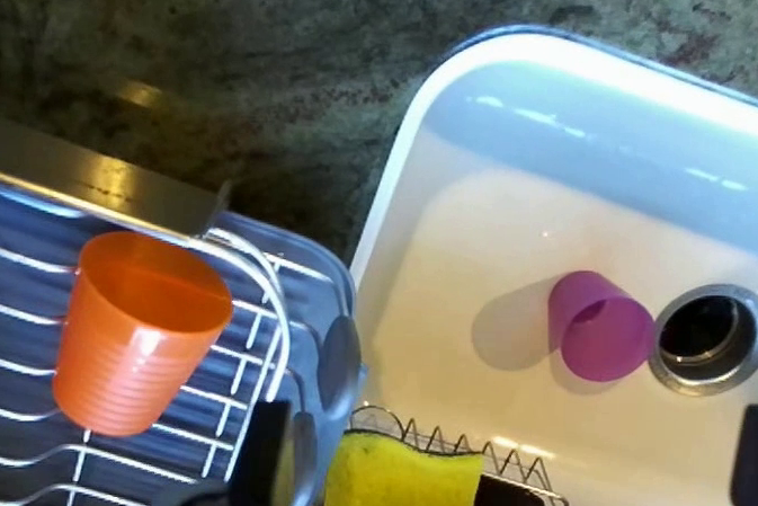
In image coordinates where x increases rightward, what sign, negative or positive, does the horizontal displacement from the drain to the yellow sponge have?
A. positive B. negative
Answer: B.
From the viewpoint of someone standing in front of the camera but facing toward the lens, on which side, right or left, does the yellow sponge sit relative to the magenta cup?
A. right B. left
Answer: A.
